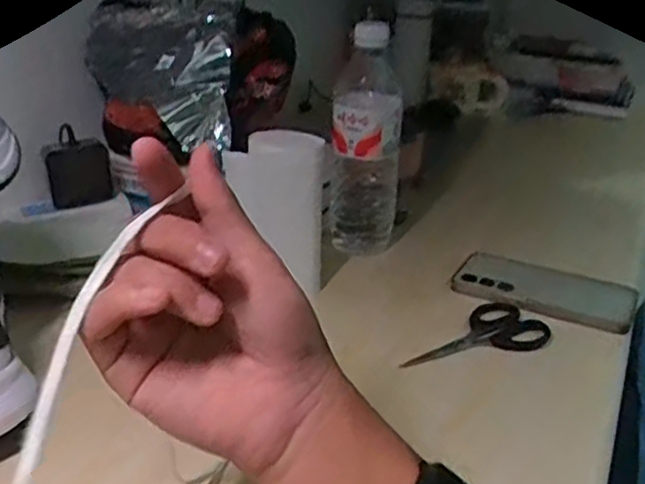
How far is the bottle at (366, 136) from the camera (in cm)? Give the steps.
Edge pixels: (369, 19), (363, 254)
Physical size ~ 23.1 cm
Size in pixels = sqrt((369 - 363)**2 + (254 - 19)**2) = 235 px
Focal length ~ 690 px
Distance = focal length * physical size / size in pixels = 690 * 23.1 / 235 = 67.8 cm
